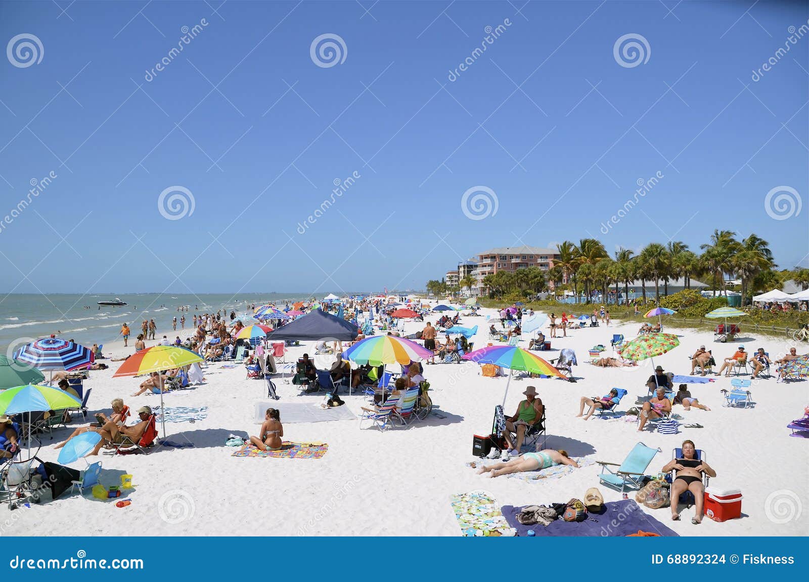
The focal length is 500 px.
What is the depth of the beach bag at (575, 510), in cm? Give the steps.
Edge pixels: (561, 514), (587, 514)
Real size ≈ 27.6 cm
Size in pixels = 587 - 561 = 26 px
Depth = focal length · real size / size in pixels = 500 · 27.6 / 26 = 530.8 cm
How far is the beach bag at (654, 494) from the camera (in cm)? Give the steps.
Edge pixels: (656, 480), (656, 509)
Real size ≈ 32.6 cm
Size in pixels = 509 - 480 = 29 px
Depth = focal length · real size / size in pixels = 500 · 32.6 / 29 = 562.1 cm
